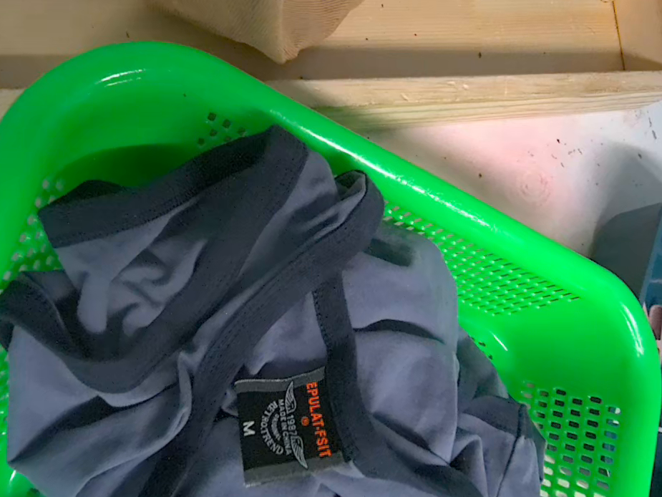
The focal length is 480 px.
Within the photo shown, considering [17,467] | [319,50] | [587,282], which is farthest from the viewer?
[319,50]

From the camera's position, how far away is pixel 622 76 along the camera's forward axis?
1.238ft

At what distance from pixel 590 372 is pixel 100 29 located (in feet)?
1.168

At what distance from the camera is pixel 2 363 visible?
200mm

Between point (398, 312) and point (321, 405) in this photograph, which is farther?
point (398, 312)

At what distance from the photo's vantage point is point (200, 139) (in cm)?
23.0

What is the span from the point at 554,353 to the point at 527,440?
0.081m

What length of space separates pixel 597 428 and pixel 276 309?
0.231 meters

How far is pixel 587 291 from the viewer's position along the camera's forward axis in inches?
11.22

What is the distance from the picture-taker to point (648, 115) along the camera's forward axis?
473mm

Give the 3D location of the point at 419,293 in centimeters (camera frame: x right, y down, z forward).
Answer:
(4.2, 2.1, 23.3)

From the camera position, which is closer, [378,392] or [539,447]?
[378,392]

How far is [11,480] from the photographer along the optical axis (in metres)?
0.236

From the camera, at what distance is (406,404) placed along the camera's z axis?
0.711 ft

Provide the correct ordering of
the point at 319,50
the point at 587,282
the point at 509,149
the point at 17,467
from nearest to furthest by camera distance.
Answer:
the point at 17,467 < the point at 587,282 < the point at 319,50 < the point at 509,149

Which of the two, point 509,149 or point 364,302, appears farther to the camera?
point 509,149

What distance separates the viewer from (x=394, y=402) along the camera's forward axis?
21.6 centimetres

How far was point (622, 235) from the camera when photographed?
397mm

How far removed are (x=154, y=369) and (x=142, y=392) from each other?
0.010 meters

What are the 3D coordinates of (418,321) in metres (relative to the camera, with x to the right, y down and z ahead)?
(0.042, 0.033, 0.233)

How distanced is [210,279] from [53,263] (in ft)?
0.233

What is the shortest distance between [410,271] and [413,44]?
198 mm

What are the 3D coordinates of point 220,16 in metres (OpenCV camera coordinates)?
(-0.054, -0.104, 0.231)
